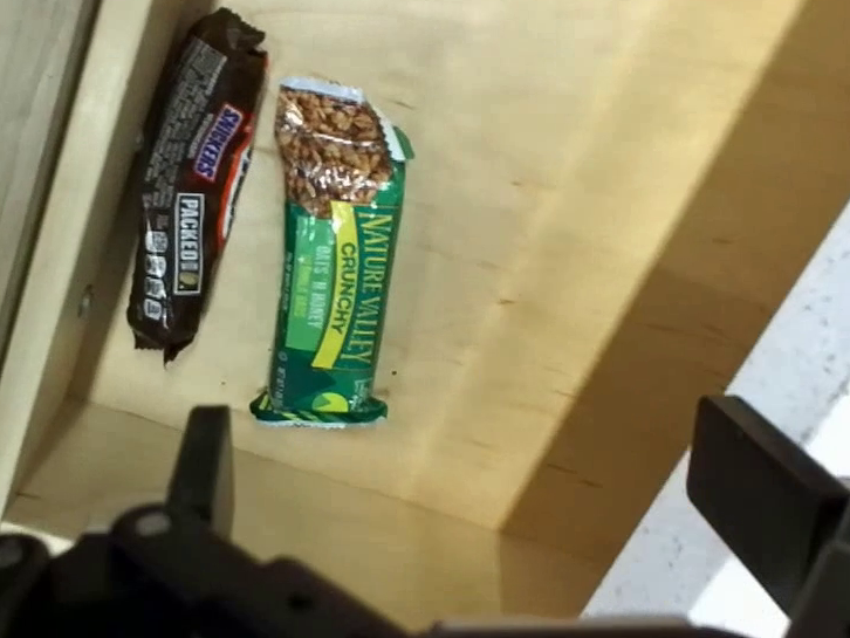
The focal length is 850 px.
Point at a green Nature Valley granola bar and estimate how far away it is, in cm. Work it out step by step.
Position in the image: (343, 146)
Edge pixels: (319, 425), (347, 86)
Size in pixels = √((347 − 319)² + (425 − 86)²) = 340 px
True size ≈ 13.2 cm
Distance = focal length × true size / size in pixels = 850 × 13.2 / 340 = 33.0 cm
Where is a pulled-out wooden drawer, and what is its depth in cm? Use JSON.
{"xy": [645, 82], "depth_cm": 31.1}
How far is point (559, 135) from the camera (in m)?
0.319
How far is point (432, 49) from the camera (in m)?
0.307
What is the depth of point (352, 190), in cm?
30.4
